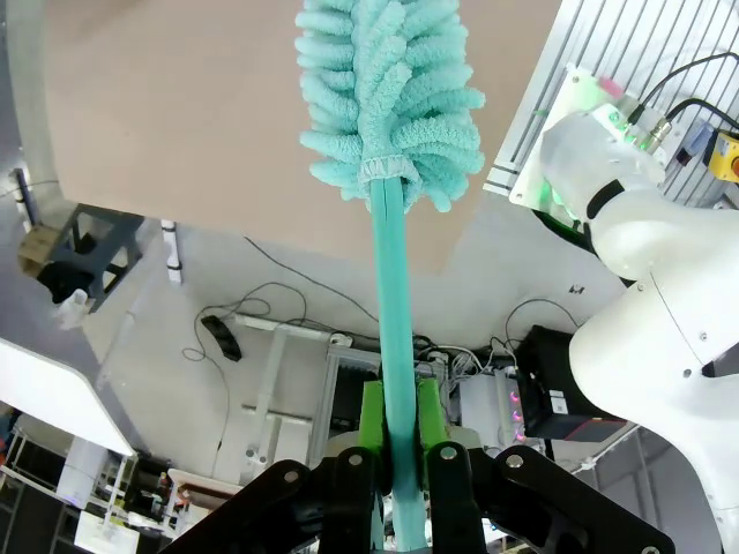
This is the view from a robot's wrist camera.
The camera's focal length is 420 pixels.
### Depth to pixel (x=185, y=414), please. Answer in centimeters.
295.4

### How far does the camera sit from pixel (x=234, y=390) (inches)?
102.0

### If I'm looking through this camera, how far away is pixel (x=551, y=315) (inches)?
74.3

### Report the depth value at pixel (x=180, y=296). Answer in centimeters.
197.2

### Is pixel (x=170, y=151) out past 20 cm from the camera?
yes

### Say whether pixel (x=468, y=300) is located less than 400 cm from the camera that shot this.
yes

